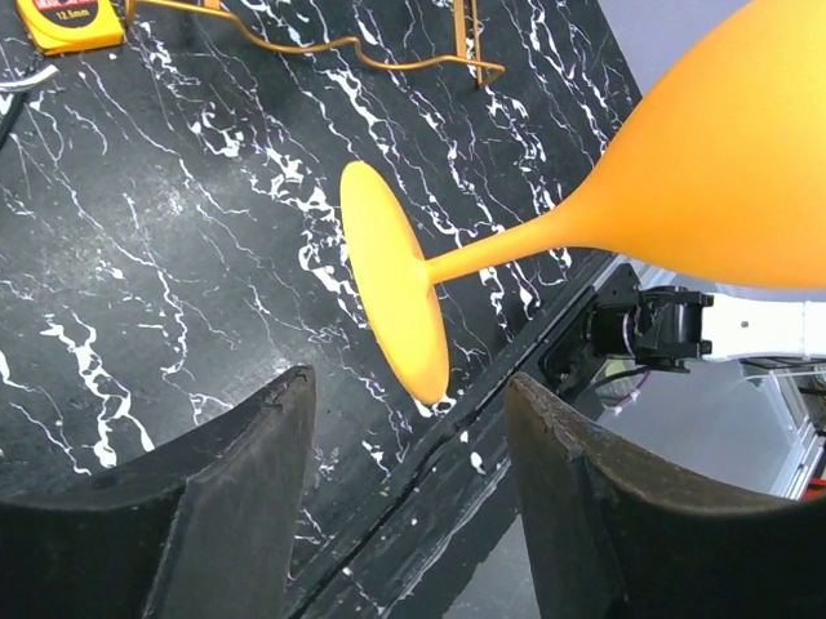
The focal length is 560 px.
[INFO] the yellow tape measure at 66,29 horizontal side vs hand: Left
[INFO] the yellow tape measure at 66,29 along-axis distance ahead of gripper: 31.3 cm
